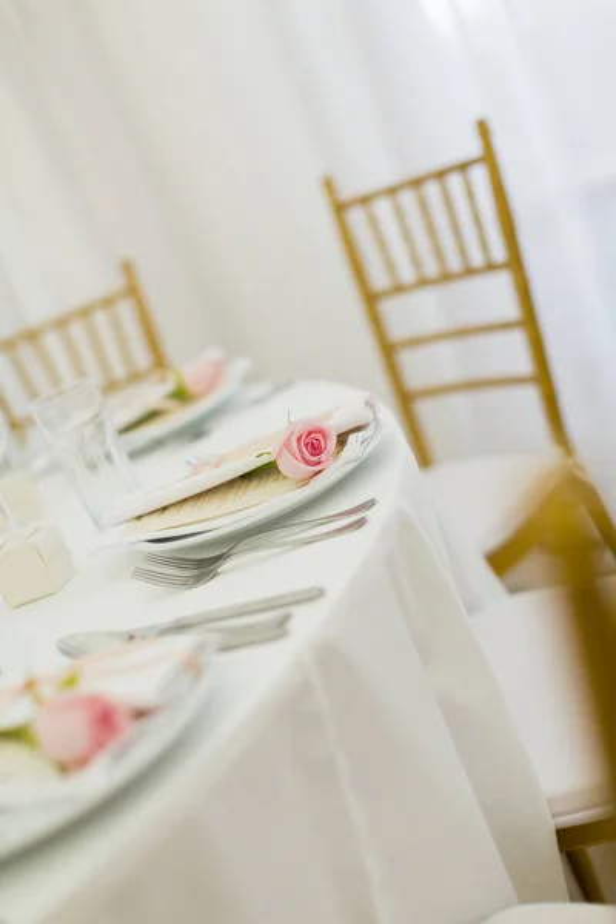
- the drinking glass located at (87, 445) width, estimated (feet): 0.2
- which nearer the drinking glass located at (87, 445) or the silver knife located at (185, 621): silver knife
- the white napkin located at (230, 467) long side (feet): 0.8
- the dinner plate located at (267, 508) length estimate (feet): 0.8
- true length of the drinking glass located at (87, 445) (feet): 0.4
- Distance (the silver fork located at (222, 559), the drinking glass located at (87, 445)) (feet): 1.0
